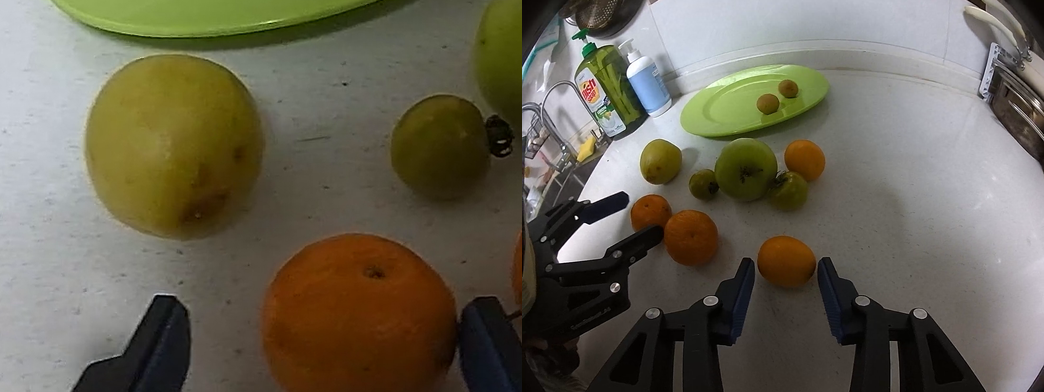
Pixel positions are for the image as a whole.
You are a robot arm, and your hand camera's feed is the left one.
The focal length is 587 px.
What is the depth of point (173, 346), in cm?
10.3
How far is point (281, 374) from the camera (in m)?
0.11
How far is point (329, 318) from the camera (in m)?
0.11
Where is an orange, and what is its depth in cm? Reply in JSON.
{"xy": [358, 322], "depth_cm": 10.9}
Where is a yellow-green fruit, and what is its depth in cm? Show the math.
Location: (172, 144)
Opposite edges: (158, 236), (188, 54)
Apparent size = √((188 − 158)² + (236 − 54)²) = 184 px
Real size ≈ 4.6 cm
Depth = focal length × real size ÷ apparent size = 587 × 4.6 ÷ 184 = 14.7 cm
